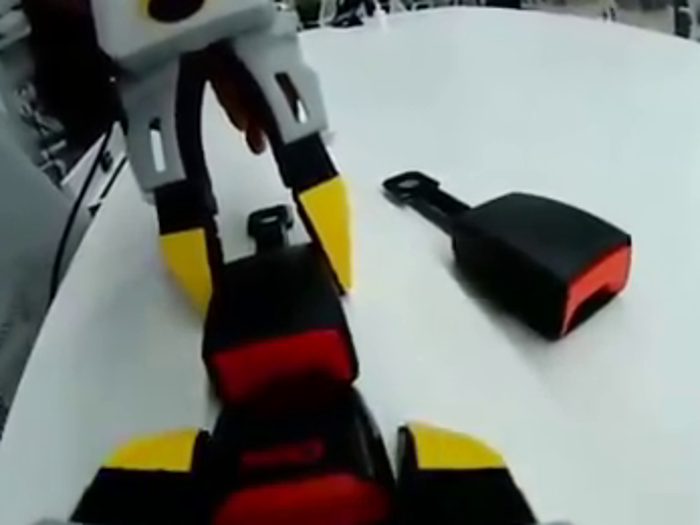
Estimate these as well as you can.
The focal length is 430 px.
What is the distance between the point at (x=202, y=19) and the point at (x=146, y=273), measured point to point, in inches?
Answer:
6.0 inches
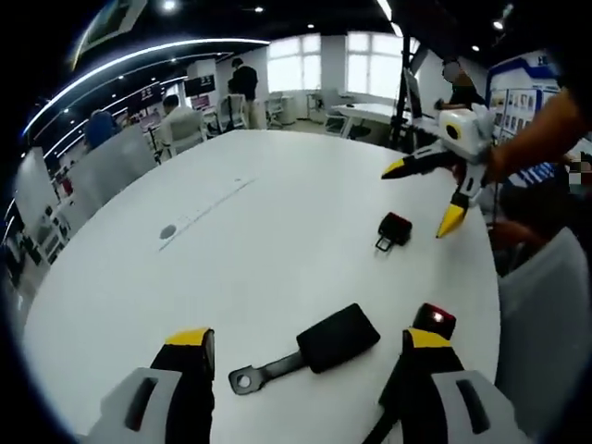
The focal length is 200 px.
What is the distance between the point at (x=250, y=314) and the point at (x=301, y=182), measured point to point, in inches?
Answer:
12.7 inches
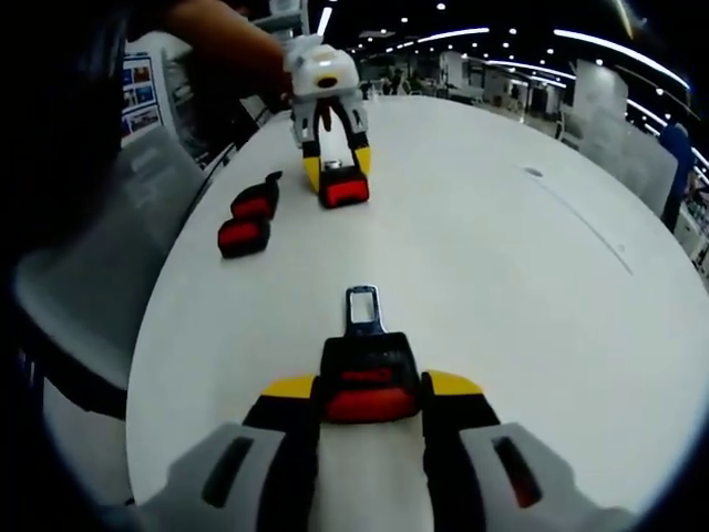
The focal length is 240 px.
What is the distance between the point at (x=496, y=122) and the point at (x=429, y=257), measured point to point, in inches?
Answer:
35.7 inches
